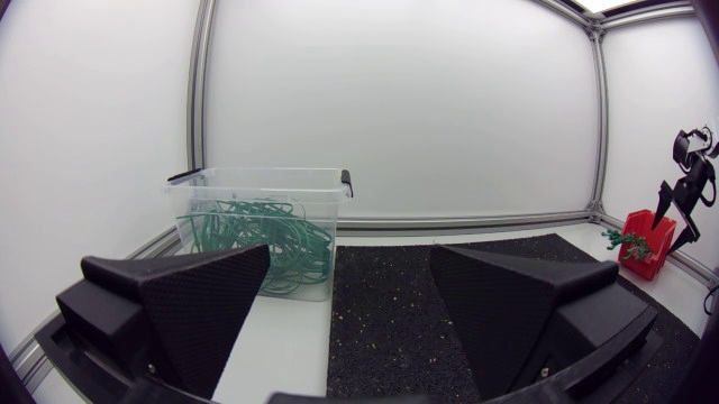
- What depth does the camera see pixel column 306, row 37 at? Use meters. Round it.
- Roughly 0.55 m
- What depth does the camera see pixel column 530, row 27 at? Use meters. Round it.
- Roughly 0.53 m
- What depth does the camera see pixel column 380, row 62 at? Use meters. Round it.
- Roughly 0.56 m
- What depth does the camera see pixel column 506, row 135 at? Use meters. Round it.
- Roughly 0.61 m
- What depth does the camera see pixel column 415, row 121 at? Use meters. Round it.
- Roughly 0.60 m
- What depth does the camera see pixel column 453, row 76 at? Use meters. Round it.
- Roughly 0.57 m
